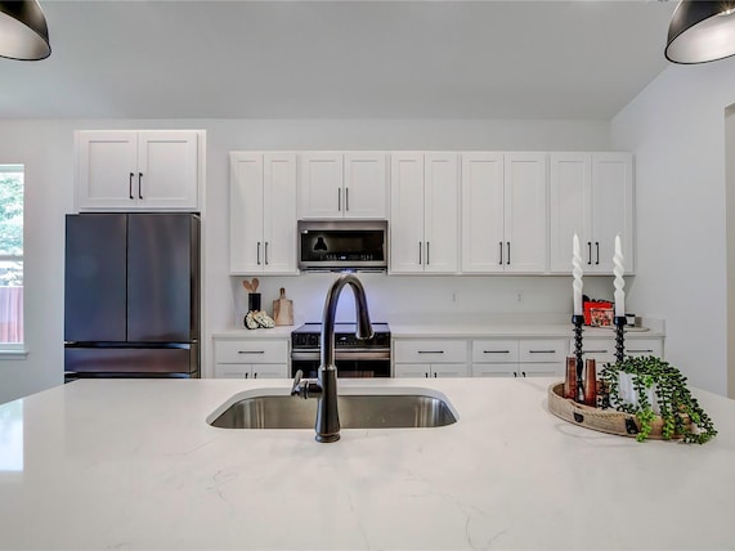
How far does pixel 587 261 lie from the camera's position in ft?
11.0

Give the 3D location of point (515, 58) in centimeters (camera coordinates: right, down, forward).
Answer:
(100, -147, 272)

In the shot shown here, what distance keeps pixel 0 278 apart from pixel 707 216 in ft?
18.9

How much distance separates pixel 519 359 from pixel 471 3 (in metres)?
2.38

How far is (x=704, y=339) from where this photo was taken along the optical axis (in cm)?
256

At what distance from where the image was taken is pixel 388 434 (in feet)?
3.20

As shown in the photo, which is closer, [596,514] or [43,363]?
[596,514]

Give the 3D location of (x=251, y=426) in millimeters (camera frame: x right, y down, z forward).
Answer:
(-391, 512, 1385)

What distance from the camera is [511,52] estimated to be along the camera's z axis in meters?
2.65

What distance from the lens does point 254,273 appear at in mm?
3378

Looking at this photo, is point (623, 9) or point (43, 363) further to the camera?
point (43, 363)

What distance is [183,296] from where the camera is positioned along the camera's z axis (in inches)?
112

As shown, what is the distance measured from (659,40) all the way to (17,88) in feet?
15.2

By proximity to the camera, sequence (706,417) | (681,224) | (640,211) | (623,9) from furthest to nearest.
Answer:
1. (640,211)
2. (681,224)
3. (623,9)
4. (706,417)

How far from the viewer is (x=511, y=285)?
365 cm

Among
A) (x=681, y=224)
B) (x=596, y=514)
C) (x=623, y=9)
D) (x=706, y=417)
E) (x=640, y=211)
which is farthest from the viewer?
(x=640, y=211)

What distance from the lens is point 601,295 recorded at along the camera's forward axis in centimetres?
366

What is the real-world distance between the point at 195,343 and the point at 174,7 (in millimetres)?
2078

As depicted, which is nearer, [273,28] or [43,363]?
[273,28]

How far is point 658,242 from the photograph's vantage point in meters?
3.04

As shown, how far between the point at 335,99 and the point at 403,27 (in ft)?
3.33

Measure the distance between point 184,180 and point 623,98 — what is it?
11.6 ft

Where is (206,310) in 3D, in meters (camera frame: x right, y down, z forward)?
(-1.19, 0.26, 3.04)
